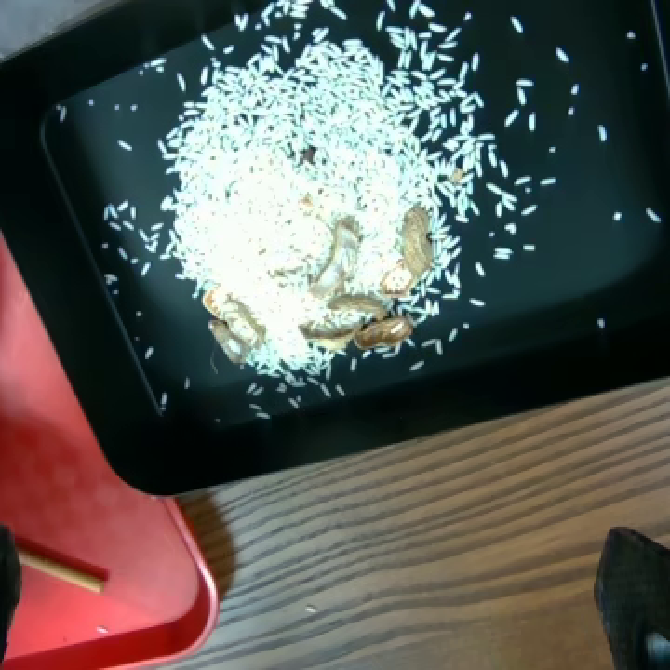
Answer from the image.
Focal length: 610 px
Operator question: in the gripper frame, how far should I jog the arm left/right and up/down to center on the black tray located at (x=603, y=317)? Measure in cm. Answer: right: 12.2, down: 2.7
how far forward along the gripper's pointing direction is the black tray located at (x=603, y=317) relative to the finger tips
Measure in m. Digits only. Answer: 0.159
